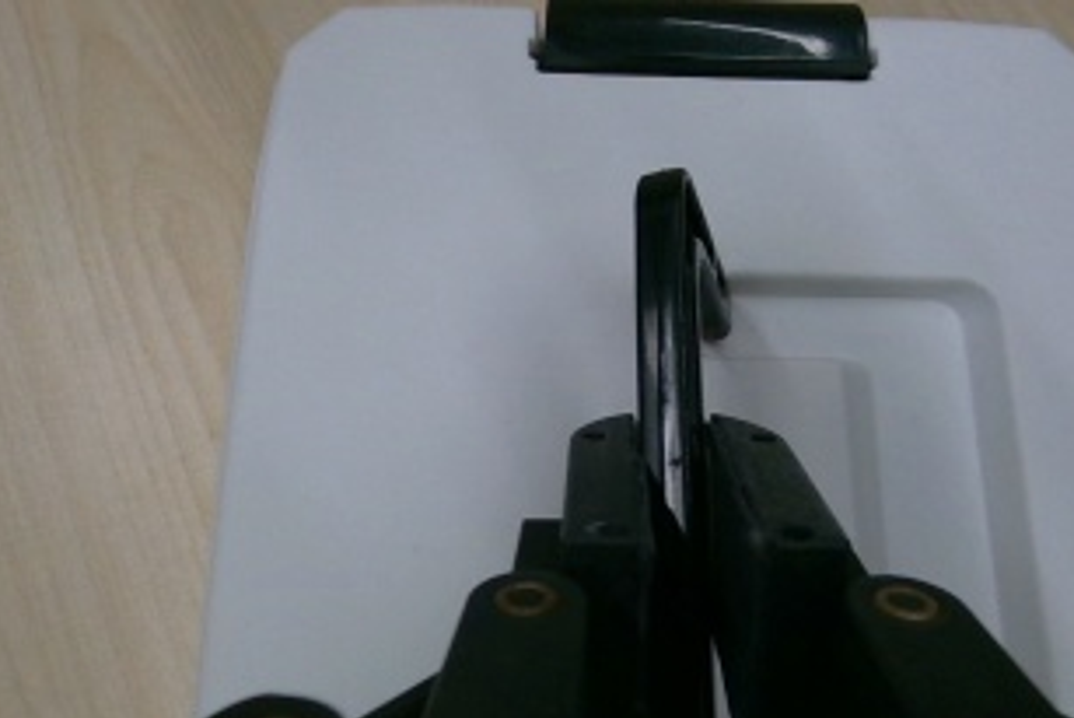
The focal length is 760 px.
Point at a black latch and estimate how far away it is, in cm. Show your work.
Pixel: (704, 36)
Opposite edges: (540, 33), (869, 43)
Size in pixels = √((869 - 540)² + (43 - 33)²) = 329 px
Actual size ≈ 6.6 cm
Depth = focal length · actual size / size in pixels = 760 · 6.6 / 329 = 15.2 cm
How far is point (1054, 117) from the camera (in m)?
0.156
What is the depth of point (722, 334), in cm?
14.6
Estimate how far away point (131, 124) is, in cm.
17.7
